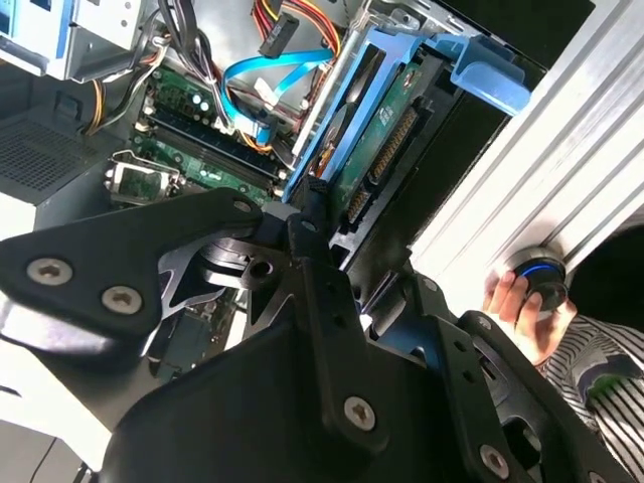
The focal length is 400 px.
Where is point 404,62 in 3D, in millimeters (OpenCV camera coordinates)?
(27, -58, 130)

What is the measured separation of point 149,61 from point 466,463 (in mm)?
390

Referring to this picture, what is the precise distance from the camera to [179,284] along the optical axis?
0.319 ft

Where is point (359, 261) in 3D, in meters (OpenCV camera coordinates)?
(0.013, 0.007, 0.131)

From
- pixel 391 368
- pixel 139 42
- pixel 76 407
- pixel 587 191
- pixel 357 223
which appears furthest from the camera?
pixel 587 191

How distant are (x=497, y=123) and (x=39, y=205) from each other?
326 millimetres

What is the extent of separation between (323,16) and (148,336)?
0.873 ft

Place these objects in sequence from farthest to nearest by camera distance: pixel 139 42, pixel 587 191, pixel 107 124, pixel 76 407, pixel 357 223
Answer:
pixel 587 191, pixel 107 124, pixel 139 42, pixel 357 223, pixel 76 407

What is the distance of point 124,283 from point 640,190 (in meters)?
0.541

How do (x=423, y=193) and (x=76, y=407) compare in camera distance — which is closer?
(x=76, y=407)

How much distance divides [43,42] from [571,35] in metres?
0.292

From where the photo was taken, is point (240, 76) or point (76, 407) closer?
point (76, 407)

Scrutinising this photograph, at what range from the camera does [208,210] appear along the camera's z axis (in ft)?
0.332

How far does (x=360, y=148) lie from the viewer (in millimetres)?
144

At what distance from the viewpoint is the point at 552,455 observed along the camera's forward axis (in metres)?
0.083

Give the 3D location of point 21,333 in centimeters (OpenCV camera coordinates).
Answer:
(-4.7, 1.5, 6.2)

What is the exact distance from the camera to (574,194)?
0.446 m

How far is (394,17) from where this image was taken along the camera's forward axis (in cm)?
22.3

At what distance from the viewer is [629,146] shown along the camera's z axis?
1.358ft

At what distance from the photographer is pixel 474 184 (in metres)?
0.444

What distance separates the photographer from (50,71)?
24.2cm

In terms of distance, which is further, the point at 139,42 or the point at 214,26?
the point at 214,26

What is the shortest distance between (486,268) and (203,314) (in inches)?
14.13
